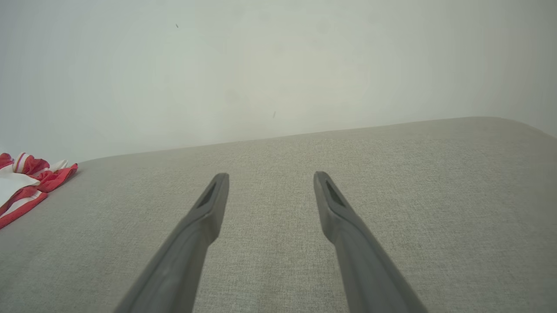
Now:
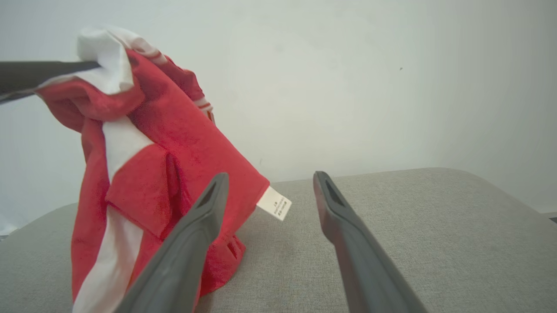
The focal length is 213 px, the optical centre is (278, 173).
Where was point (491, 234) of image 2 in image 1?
out of view
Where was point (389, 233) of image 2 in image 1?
[433, 184]
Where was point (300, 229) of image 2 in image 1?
hidden
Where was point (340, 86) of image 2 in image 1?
[371, 17]
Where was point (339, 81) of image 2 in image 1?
[370, 10]
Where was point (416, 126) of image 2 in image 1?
[459, 68]
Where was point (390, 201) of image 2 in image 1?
[431, 149]
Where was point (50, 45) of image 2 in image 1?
out of view
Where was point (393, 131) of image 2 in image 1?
[430, 75]
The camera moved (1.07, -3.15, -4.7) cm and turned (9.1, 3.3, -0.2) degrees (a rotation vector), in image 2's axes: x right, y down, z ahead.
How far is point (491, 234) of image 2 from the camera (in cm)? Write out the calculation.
Match in image 1: out of view, so can't triangulate
Depth ≈ 27.1 cm
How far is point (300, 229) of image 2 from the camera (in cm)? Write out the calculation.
Match in image 1: hidden, so can't triangulate
Depth ≈ 32.3 cm
